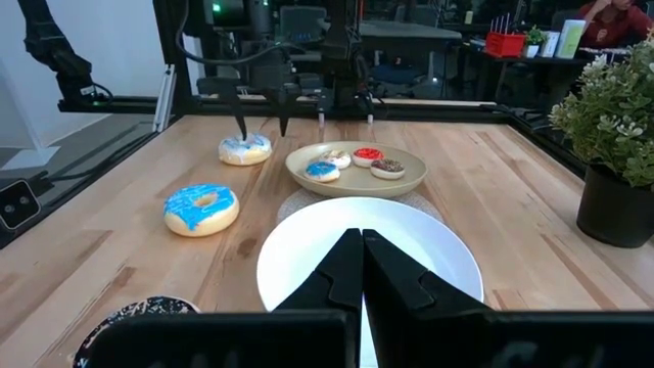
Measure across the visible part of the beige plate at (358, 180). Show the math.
Physical size ≈ 18.9 cm
Opposite edges: (287, 168), (426, 170)
Size in the image = √((426 − 287)² + (170 − 168)²) = 139 px
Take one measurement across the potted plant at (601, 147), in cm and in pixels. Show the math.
Physical size ≈ 19.7 cm
Opposite edges: (601, 57), (601, 240)
Size in the image = 240 − 57 = 183 px
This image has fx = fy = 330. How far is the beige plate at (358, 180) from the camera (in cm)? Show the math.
Distance from the camera = focal length × physical size / size in the image = 330 × 18.9 / 139 = 44.9 cm
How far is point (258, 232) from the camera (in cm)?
37.6
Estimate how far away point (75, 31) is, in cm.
248.1
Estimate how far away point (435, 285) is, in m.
0.067
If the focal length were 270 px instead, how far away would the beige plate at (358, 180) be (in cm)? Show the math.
Distance from the camera = focal length × physical size / size in the image = 270 × 18.9 / 139 = 36.7 cm
